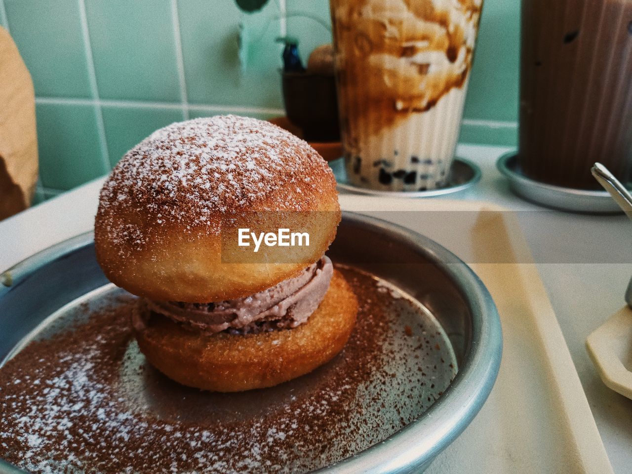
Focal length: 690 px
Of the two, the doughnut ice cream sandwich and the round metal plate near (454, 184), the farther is the round metal plate.
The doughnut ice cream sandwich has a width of 8.9 cm.
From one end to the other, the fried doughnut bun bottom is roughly 8.4 cm.
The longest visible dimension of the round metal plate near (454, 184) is 9.2 cm.
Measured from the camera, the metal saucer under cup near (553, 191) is 39.7 cm away.
